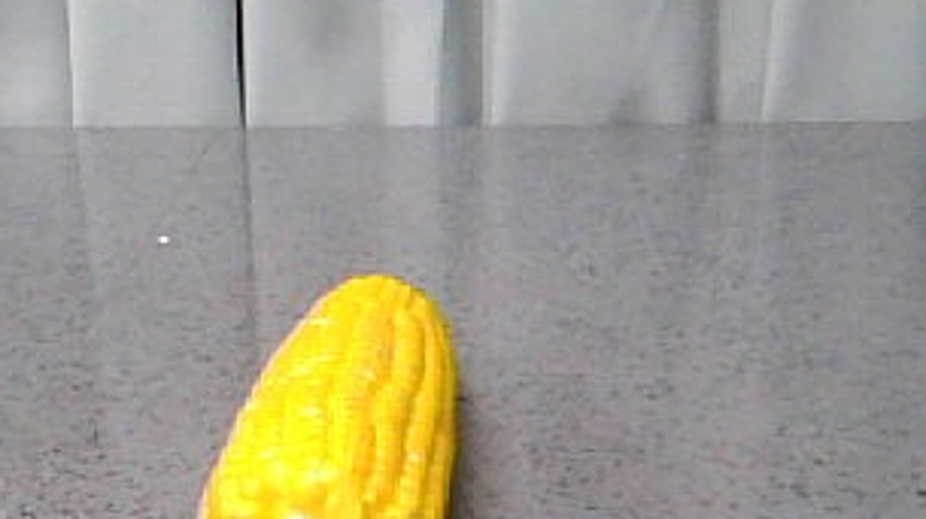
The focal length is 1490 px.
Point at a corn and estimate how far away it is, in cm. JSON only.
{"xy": [332, 471], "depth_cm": 29.3}
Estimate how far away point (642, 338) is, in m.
0.481
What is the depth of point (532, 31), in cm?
75.6
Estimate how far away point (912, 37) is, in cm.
74.5
